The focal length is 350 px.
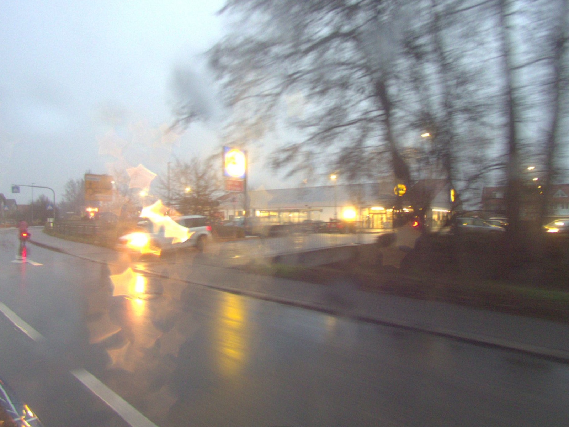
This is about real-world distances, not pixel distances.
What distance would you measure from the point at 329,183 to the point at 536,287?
838cm

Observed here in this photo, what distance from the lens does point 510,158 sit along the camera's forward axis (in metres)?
8.58

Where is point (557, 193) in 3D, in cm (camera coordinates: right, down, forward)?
(550, -39, 719)

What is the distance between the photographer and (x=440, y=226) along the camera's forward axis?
30.0 feet

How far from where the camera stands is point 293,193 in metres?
12.2

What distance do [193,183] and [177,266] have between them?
1280cm

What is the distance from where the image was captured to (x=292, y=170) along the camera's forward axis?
13633mm

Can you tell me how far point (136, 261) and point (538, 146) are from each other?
13523mm

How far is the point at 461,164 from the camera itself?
8.46 meters

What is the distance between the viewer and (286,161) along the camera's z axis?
12597mm

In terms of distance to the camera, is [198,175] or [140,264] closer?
[140,264]

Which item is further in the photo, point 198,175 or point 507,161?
point 198,175

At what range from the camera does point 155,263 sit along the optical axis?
14722 mm

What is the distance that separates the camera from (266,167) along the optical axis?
40.6 feet

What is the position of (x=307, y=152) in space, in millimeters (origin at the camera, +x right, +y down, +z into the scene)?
(840, -2230, 13406)

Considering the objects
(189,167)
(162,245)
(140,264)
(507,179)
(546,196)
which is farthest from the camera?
(189,167)

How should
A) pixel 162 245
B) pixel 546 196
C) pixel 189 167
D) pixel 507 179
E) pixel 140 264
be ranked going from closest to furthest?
pixel 546 196 < pixel 507 179 < pixel 140 264 < pixel 162 245 < pixel 189 167

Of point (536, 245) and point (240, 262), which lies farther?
point (240, 262)

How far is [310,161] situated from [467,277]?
6798 millimetres

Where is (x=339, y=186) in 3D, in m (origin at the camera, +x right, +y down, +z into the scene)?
(2.37, -1.15, 15.39)

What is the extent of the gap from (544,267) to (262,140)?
782 centimetres

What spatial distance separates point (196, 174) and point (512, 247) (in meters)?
21.7

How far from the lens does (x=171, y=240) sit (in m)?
15.2
